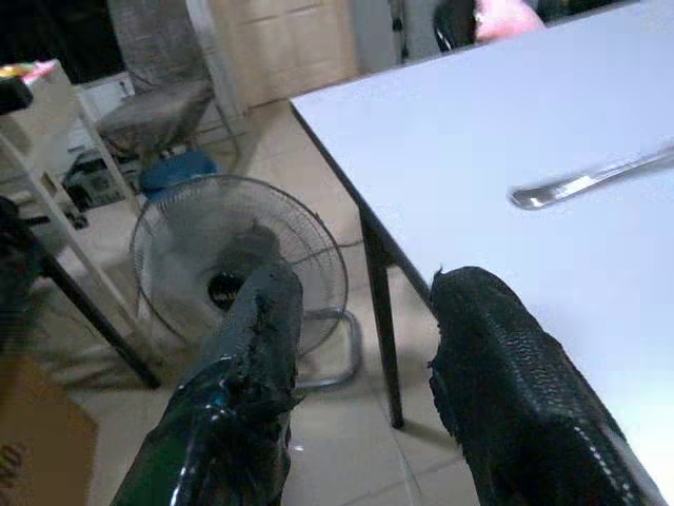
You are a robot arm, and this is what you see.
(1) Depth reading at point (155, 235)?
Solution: 33.0 inches from the camera.
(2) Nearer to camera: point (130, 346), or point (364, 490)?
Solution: That's point (364, 490).
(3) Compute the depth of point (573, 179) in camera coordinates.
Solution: Its depth is about 11.6 inches.
